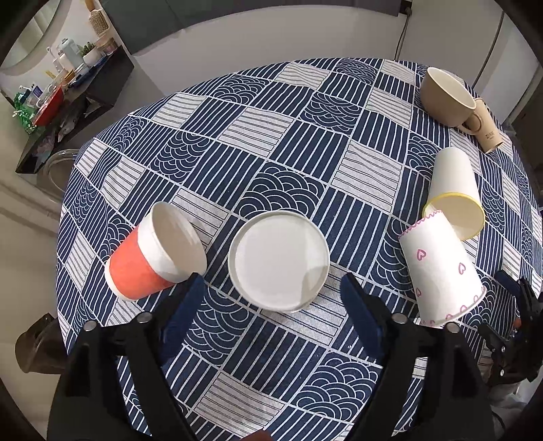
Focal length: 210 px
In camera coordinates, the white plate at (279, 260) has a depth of 10.5 centimetres.
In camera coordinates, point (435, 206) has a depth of 15.6 centimetres.
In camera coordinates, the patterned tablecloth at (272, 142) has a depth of 23.8 centimetres.
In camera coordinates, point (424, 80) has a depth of 20.5 centimetres.
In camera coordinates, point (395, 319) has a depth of 6.8 centimetres.
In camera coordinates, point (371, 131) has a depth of 23.3 centimetres.
